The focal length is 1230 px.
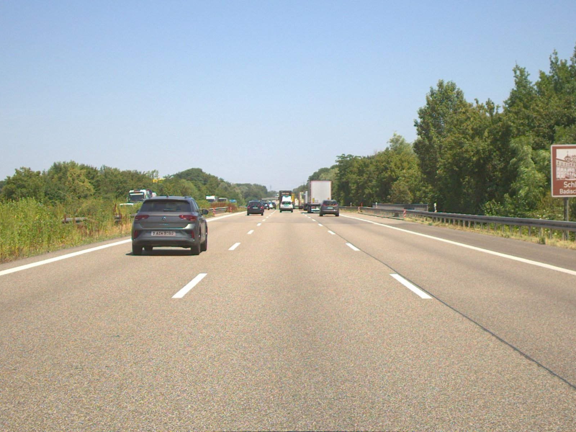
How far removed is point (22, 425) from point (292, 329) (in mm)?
6194

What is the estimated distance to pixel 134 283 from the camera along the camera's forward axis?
70.8ft

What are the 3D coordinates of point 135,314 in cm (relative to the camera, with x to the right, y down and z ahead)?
(-195, 125, 1578)

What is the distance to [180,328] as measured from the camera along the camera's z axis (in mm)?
14202

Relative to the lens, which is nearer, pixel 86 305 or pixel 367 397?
pixel 367 397

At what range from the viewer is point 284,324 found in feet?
48.0

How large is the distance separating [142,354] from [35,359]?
1.01 meters

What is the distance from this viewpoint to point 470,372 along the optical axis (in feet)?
35.3

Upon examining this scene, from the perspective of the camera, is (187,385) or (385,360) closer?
(187,385)

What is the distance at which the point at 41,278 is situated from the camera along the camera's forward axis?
74.5ft

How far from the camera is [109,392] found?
9.47 metres

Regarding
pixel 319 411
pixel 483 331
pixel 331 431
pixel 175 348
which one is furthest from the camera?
pixel 483 331

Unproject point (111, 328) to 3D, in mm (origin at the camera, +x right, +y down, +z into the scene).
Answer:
(-2016, 1280, 14109)

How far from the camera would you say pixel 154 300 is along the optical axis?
58.7ft

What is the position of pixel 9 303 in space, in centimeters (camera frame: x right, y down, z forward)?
(-393, 122, 1745)

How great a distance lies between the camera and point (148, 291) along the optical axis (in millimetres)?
19649

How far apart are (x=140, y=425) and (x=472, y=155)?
6811 cm

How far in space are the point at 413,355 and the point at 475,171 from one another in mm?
65194

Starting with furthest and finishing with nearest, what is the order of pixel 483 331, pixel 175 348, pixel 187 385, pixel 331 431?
pixel 483 331 → pixel 175 348 → pixel 187 385 → pixel 331 431

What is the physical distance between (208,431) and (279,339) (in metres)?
5.25

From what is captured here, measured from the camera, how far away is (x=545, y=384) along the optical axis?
10030 mm

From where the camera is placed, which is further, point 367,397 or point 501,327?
point 501,327

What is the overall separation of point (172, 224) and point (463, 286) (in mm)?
10704
